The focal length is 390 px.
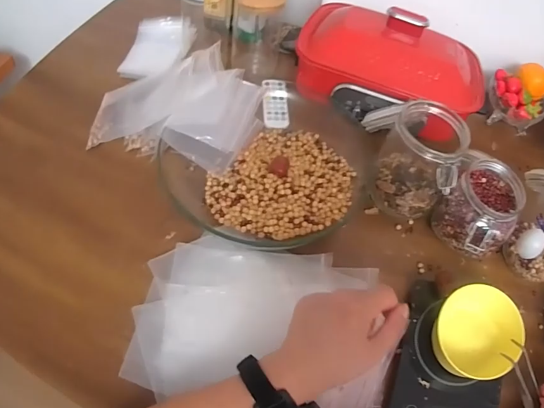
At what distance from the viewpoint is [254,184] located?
50.3cm

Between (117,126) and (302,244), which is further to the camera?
(117,126)

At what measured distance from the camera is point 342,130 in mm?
571

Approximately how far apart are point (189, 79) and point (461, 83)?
16.71 inches

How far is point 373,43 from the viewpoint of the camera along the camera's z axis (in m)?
0.58

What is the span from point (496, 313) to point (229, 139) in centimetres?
43.0

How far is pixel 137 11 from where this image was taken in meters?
0.74

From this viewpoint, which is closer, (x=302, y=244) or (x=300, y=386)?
(x=300, y=386)

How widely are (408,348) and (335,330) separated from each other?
0.15 meters

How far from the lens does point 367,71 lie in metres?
0.57

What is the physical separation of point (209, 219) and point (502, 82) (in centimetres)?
56.1

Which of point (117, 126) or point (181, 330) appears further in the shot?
point (117, 126)

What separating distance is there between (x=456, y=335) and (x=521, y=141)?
0.45 meters

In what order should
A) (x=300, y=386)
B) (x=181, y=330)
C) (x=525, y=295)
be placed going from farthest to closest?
(x=525, y=295) > (x=181, y=330) > (x=300, y=386)

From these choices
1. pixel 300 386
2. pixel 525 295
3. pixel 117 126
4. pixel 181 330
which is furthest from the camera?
pixel 117 126

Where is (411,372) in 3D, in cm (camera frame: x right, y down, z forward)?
(15.4, 19.9, 40.1)

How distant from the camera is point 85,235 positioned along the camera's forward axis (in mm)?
476

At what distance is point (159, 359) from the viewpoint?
15.73 inches

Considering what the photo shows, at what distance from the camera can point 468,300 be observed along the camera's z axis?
45.5 centimetres

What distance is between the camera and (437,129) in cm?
55.0

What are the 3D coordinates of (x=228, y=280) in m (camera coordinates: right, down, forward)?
(-0.051, 0.090, 0.451)

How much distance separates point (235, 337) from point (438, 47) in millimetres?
531

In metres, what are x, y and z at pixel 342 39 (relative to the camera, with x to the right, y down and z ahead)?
(0.114, -0.270, 0.595)
